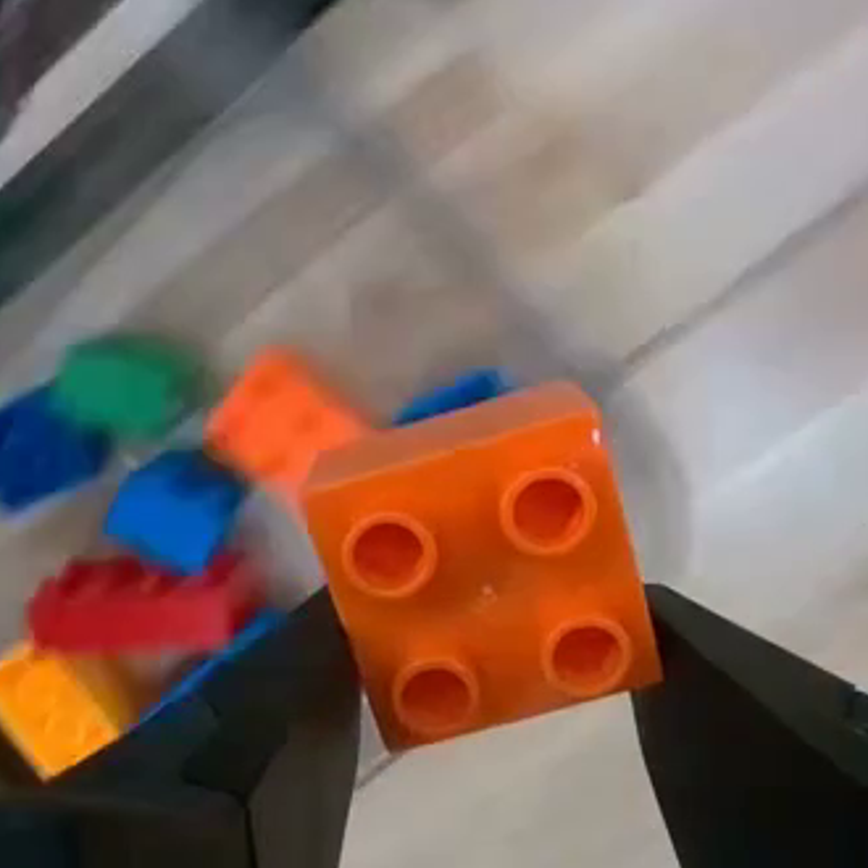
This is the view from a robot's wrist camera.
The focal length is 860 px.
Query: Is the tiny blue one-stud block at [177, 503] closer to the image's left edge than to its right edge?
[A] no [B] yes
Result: [B] yes
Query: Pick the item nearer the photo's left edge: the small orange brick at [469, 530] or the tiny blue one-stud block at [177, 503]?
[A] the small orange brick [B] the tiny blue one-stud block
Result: [B] the tiny blue one-stud block
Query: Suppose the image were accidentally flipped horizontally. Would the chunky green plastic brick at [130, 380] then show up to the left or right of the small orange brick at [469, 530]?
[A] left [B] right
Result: [B] right
